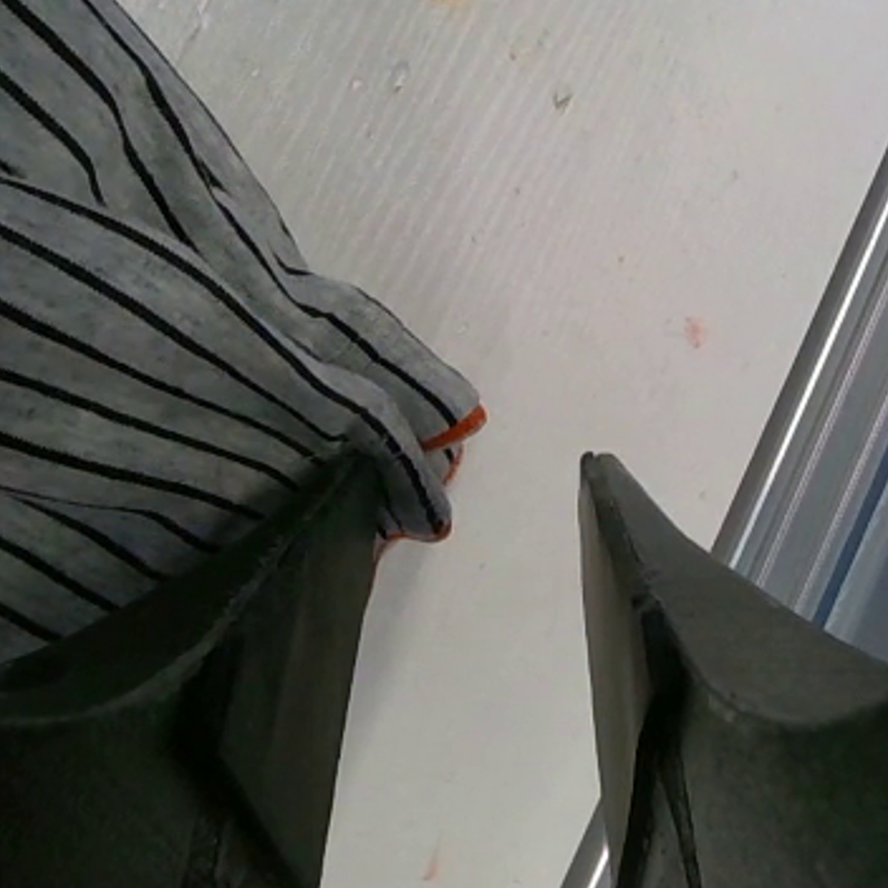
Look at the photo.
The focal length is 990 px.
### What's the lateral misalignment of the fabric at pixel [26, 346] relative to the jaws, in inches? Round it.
left by 2

